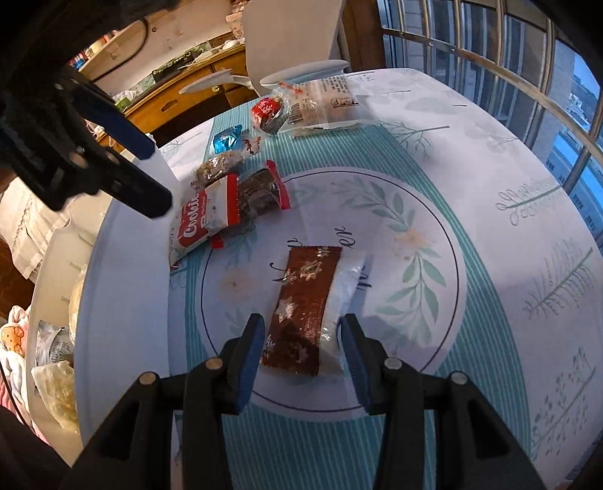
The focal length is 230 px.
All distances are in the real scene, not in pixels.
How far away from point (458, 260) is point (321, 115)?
19.5 centimetres

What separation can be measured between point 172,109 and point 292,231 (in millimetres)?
1038

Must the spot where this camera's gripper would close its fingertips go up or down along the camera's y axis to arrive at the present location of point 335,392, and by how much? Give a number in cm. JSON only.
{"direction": "down", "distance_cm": 4.1}

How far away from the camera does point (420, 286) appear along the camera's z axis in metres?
0.135

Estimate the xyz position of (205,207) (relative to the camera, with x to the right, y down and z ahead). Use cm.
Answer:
(-8.5, -4.6, 18.6)

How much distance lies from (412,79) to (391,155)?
0.269 metres

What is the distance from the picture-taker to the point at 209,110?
1056 mm

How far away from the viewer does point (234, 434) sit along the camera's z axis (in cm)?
11.6

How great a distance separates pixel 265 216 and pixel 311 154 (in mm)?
88

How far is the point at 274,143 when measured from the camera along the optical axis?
251 mm

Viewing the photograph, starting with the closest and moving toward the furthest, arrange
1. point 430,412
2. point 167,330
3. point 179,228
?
point 430,412, point 167,330, point 179,228

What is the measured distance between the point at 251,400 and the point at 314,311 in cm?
7.3

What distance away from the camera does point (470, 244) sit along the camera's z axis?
13.8 cm

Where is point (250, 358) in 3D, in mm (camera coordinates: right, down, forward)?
(-21, 39, 85)

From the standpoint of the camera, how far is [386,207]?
0.170 meters

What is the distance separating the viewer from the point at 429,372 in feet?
0.359

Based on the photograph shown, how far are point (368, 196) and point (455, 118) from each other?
20.3 cm

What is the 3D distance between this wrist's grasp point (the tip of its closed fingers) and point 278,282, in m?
0.043

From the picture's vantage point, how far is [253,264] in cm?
17.4

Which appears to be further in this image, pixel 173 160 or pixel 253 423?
pixel 173 160

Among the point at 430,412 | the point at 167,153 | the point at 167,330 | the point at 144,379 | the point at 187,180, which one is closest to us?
the point at 144,379

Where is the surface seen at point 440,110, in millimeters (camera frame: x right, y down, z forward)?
(189, -204, 224)

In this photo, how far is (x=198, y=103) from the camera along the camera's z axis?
77.5 cm

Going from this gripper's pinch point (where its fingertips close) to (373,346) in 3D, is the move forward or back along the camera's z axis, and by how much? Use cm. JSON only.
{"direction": "back", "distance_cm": 3.9}

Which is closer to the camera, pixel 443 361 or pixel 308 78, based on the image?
pixel 443 361

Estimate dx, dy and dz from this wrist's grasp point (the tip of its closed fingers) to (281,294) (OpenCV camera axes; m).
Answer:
(-0.014, -0.015, 0.014)

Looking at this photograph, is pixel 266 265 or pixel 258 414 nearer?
pixel 258 414
